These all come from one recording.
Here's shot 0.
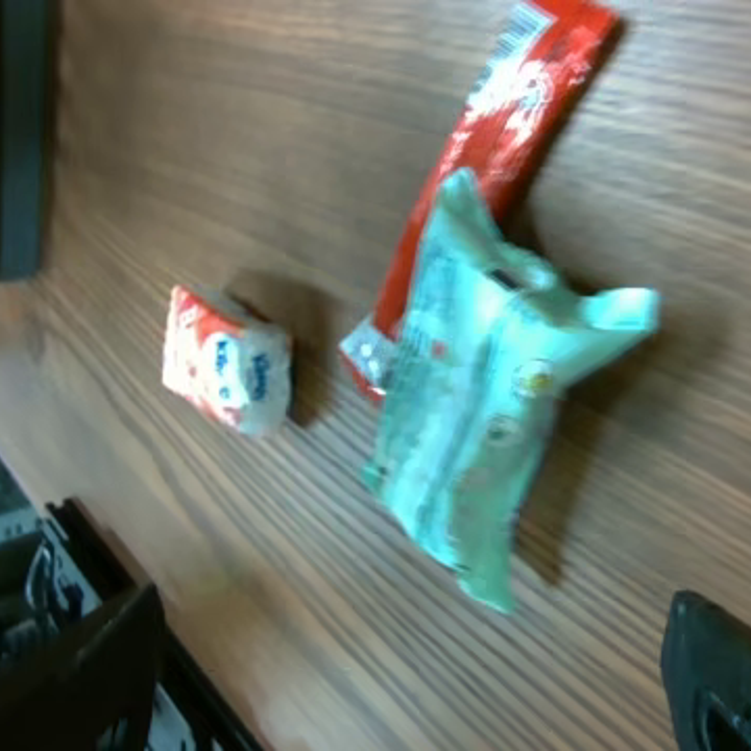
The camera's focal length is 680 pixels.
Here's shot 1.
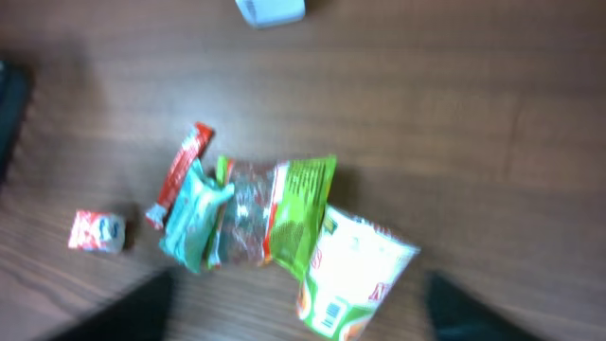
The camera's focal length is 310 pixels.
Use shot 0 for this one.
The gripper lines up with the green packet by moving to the right.
